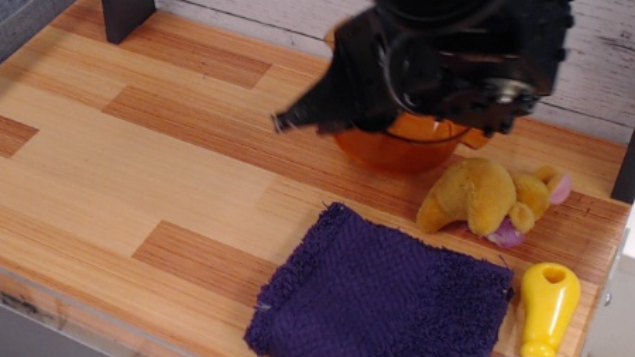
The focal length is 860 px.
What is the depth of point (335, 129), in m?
0.438
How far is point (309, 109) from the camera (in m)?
0.406
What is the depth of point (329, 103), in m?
0.410
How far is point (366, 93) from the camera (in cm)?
41.0
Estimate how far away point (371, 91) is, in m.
0.404
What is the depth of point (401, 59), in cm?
37.2
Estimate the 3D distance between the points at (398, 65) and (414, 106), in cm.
1.9
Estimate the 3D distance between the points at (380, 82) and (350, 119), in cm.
3.9
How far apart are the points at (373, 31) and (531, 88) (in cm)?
7.4
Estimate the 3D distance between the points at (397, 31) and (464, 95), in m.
0.065
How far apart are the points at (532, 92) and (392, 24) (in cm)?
6.7
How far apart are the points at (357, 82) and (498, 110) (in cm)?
9.5
